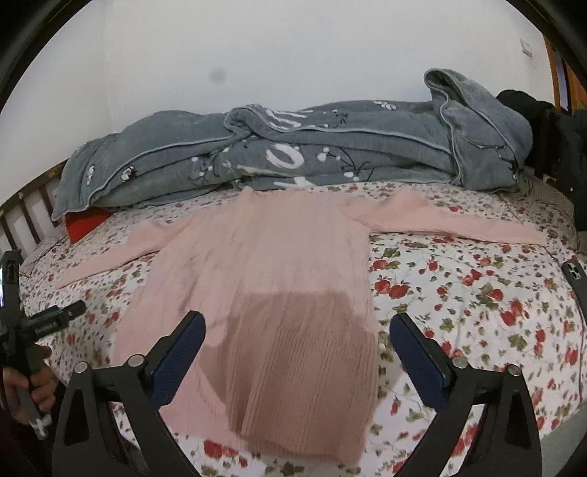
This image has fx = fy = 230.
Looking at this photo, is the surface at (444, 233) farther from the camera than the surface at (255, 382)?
Yep.
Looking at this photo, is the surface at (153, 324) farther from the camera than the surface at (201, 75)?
Nope.
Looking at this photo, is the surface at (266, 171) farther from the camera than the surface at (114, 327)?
Yep.
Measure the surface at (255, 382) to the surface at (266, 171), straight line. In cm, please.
49.8 centimeters.
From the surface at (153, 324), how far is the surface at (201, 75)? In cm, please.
96.2 centimeters.
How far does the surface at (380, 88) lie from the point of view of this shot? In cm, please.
65.7 centimeters.
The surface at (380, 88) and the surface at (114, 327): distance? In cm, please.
101.9 centimeters.
